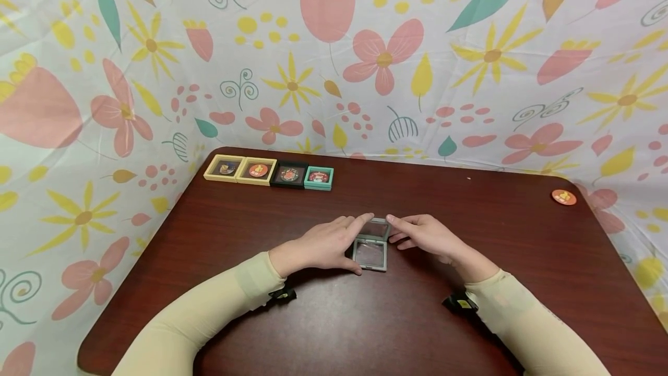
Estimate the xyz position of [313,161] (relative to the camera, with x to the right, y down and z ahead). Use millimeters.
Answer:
(-34, -85, 718)

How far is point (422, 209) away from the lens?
589mm

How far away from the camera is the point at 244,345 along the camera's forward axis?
43.3cm

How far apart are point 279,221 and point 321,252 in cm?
19.6

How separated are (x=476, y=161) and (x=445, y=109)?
23.3cm

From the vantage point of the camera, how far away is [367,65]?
1.542 ft

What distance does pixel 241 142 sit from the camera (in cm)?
74.0

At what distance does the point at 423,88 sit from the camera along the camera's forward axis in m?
0.494

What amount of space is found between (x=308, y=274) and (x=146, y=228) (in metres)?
0.355

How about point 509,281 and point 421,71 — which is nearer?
point 509,281

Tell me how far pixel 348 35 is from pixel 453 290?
554mm

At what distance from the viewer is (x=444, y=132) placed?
561 mm

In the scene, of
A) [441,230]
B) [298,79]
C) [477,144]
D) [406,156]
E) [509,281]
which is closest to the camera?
[509,281]

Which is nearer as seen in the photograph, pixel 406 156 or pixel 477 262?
pixel 477 262

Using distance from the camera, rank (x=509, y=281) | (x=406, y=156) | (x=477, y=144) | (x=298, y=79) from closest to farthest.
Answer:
(x=509, y=281)
(x=298, y=79)
(x=477, y=144)
(x=406, y=156)

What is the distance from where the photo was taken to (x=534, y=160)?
62.5 cm

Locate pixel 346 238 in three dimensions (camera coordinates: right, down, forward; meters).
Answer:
(0.040, 0.102, 0.456)

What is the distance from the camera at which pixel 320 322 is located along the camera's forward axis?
1.476 ft

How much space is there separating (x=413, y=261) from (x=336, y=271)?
21.6 cm

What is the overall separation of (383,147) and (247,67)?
38.1cm

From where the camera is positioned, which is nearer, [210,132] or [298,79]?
[298,79]

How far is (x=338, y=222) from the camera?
501 millimetres

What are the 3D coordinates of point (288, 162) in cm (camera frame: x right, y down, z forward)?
(-10.5, -8.1, 71.3)
